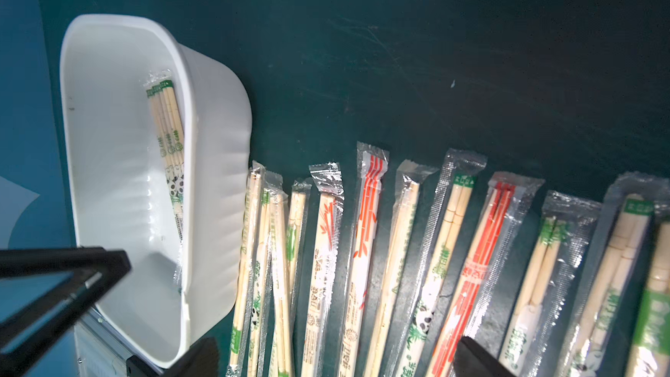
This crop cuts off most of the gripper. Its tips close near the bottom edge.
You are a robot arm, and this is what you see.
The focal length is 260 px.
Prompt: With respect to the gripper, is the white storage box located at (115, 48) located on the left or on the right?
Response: Left!

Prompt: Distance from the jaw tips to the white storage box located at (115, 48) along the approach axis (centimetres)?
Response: 18.0 cm from the fingertips.

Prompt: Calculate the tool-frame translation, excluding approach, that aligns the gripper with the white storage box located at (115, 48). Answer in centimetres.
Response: It's 17.9 cm left and 10.6 cm up.

